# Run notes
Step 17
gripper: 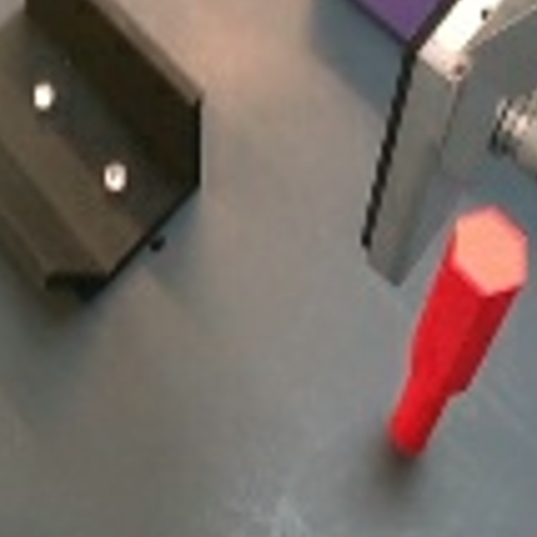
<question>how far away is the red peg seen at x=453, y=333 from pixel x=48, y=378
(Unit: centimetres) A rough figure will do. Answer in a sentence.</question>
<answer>Between pixel x=48, y=378 and the red peg seen at x=453, y=333, the distance is 16 cm.</answer>
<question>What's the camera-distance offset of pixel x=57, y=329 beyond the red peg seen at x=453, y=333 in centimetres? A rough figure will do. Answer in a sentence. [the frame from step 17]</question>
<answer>Seen from the camera, pixel x=57, y=329 lies further off than the red peg seen at x=453, y=333 by about 7 cm.</answer>
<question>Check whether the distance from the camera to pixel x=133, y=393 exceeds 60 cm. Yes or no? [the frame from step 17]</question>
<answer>no</answer>
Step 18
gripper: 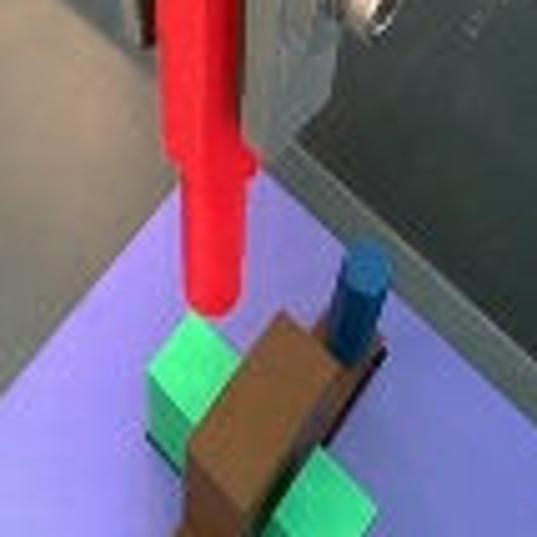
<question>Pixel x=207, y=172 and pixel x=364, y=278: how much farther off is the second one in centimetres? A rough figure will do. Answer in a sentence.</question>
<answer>The distance from the camera to pixel x=364, y=278 exceeds that to pixel x=207, y=172 by 19 cm.</answer>
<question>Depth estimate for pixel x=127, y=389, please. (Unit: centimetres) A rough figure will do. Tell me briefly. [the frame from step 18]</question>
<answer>The depth of pixel x=127, y=389 is 38 cm.</answer>
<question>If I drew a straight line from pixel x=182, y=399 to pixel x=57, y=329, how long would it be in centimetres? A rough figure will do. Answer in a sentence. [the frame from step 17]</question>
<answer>The segment joining pixel x=182, y=399 and pixel x=57, y=329 has a length of 6 cm.</answer>
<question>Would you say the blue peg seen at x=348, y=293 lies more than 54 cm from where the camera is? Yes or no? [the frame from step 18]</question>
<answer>no</answer>
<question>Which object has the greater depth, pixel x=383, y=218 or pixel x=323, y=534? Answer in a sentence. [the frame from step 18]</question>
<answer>Comparing pixel x=323, y=534 and pixel x=383, y=218, the more distant object is pixel x=383, y=218.</answer>
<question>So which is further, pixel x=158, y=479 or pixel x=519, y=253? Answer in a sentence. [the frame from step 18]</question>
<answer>As for pixel x=158, y=479 and pixel x=519, y=253, the farther away is pixel x=519, y=253.</answer>
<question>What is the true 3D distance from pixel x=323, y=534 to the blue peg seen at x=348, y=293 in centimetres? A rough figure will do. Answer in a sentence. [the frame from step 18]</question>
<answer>As the crow flies, pixel x=323, y=534 to the blue peg seen at x=348, y=293 is 8 cm.</answer>
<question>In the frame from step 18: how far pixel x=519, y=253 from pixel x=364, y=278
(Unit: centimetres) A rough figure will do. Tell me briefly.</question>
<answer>The 3D distance between pixel x=519, y=253 and pixel x=364, y=278 comes to 14 cm.</answer>
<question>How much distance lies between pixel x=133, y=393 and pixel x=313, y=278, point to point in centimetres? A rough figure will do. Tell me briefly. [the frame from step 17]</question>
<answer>Between pixel x=133, y=393 and pixel x=313, y=278, the distance is 9 cm.</answer>
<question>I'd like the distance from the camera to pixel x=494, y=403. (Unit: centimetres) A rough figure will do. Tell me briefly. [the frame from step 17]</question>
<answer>The z-distance from the camera to pixel x=494, y=403 is 33 cm.</answer>
